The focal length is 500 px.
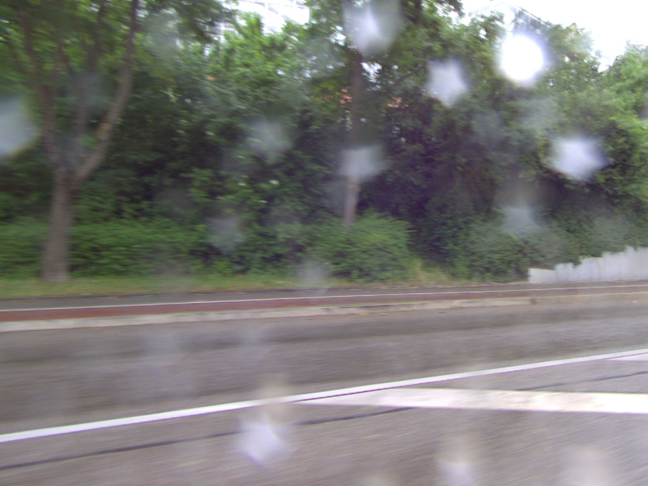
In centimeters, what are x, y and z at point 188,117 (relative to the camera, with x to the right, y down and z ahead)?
(-389, -349, 1476)

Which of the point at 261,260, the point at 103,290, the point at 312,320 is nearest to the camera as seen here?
the point at 312,320

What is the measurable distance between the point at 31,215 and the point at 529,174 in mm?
13930

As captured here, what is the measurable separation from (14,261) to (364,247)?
320 inches

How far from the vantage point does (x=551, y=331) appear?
7.12 metres

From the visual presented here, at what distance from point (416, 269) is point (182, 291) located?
6044 mm

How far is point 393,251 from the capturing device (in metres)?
13.1

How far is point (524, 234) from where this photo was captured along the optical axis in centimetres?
1402

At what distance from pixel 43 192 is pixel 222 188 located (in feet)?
15.1

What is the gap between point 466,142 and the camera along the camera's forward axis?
15.2 meters

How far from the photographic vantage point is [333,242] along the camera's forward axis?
43.5ft

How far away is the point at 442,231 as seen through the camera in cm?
1563

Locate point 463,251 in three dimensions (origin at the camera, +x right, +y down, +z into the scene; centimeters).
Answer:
(423, 24, 1470)

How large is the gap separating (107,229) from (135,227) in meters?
0.67

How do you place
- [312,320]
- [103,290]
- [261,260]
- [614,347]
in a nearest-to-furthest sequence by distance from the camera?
[312,320] → [103,290] → [261,260] → [614,347]

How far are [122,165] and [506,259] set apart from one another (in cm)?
1204

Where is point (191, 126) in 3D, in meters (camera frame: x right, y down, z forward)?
(-3.74, -3.21, 14.56)

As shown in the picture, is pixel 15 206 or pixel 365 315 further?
pixel 15 206

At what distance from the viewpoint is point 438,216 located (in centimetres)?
1586

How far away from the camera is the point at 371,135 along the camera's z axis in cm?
1703

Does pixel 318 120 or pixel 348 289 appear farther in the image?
pixel 318 120

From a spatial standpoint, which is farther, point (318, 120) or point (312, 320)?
point (318, 120)

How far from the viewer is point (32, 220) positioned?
13342 millimetres
